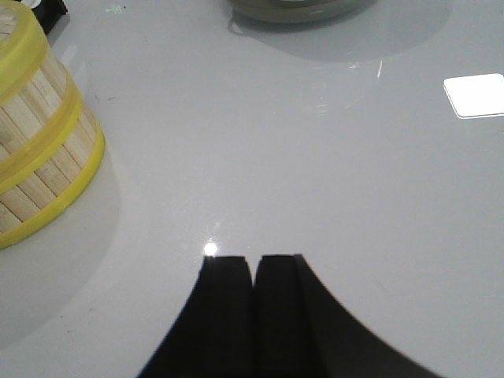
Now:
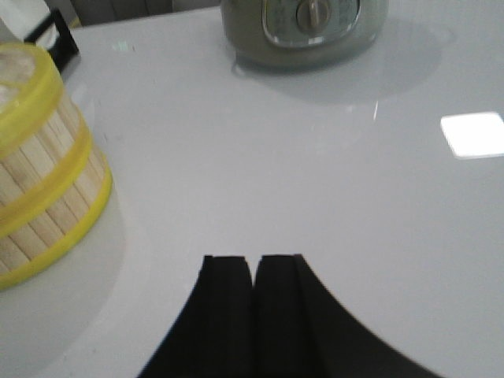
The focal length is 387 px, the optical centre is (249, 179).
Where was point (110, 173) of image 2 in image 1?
[102, 135]
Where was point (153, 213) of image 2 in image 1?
[146, 176]
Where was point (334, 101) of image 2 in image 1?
[335, 59]
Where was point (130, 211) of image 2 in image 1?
[123, 174]
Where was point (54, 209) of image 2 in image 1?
[44, 171]
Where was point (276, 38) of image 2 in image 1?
out of view
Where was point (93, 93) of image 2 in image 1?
[85, 52]
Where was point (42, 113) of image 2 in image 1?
[26, 70]
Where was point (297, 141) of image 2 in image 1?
[295, 102]
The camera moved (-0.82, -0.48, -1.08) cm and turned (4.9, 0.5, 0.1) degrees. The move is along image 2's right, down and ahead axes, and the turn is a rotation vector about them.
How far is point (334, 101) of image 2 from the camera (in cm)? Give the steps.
Same point in image 1: (335, 59)
Lens distortion: small
With the camera's turn undone = (335, 59) rotated by (-4.9, -0.5, -0.1) degrees = (329, 94)
Parallax in y = 94 - 101 = -7 px, too small to triangulate
Estimated depth ≈ 49.7 cm
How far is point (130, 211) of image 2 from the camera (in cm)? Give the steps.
Same point in image 1: (123, 174)
Lens distortion: small
With the camera's turn undone = (123, 174) rotated by (-4.9, -0.5, -0.1) degrees = (119, 207)
Parallax in x = 119 - 130 = -11 px
Pixels from centre = 119 - 249 = -130 px
Depth = (focal length · move right - pixels from centre · move ahead) / parallax = (387 · (-0.82) - (-130) · (-1.08)) / (-11) = (-317.34 - 140.4) / (-11) = -457.74 / (-11) = 41.6 cm
